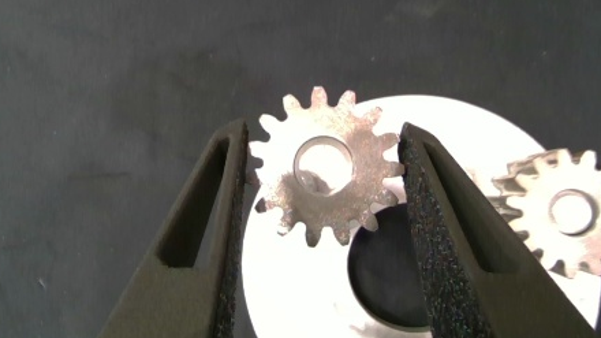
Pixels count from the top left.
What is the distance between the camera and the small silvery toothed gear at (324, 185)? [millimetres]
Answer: Approx. 118 millimetres.
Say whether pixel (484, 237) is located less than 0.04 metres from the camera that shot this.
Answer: No.
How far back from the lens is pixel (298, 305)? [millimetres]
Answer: Approx. 179 millimetres.
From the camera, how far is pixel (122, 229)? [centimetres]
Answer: Approx. 19.6 centimetres.
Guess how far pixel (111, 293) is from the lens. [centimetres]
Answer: Approx. 19.5 centimetres.
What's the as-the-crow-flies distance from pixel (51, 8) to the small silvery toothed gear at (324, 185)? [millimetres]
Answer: Approx. 175 millimetres.
